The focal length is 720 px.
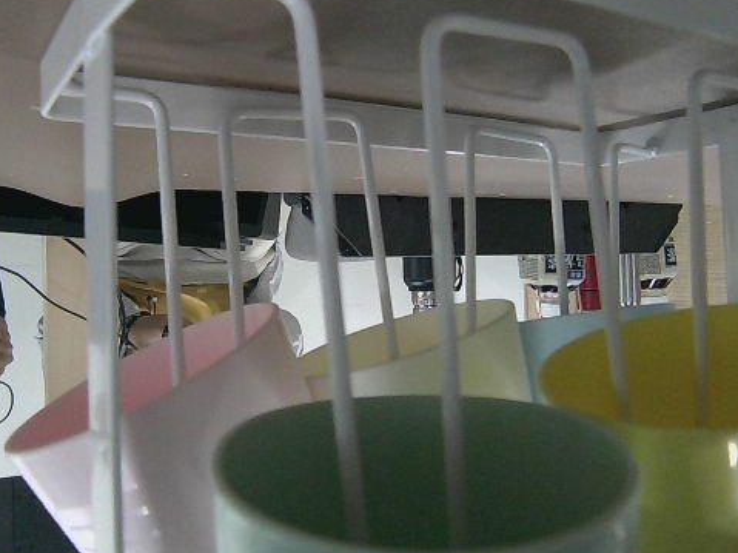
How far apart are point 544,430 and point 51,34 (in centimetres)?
14.2

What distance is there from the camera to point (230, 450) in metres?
0.134

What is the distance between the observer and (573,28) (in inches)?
6.77

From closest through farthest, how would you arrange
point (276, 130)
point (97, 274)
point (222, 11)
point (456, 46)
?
point (97, 274), point (222, 11), point (456, 46), point (276, 130)

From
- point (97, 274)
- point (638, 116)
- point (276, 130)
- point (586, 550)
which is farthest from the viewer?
point (638, 116)

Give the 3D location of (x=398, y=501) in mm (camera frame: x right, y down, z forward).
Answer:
(6, 49, 157)

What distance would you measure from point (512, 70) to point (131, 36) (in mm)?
105

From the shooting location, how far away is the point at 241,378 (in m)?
0.165

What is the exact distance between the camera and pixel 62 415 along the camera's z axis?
0.196 m

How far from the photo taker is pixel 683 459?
0.127 meters

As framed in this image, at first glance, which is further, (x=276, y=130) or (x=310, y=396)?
(x=276, y=130)

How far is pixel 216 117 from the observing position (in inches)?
8.41

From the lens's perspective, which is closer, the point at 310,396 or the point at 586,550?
the point at 586,550

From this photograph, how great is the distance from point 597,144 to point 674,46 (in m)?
0.057

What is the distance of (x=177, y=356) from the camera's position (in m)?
0.181

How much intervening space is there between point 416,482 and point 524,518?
0.024 meters

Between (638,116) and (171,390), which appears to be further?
(638,116)

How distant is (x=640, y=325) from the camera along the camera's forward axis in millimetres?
178

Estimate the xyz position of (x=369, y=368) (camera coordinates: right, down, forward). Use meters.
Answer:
(0.000, 0.025, 0.197)

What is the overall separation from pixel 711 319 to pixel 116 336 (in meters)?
0.138

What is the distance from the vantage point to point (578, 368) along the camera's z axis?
0.168 metres

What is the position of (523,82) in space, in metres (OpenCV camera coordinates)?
(0.047, -0.060, 0.220)

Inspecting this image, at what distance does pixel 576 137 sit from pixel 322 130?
20.2 centimetres
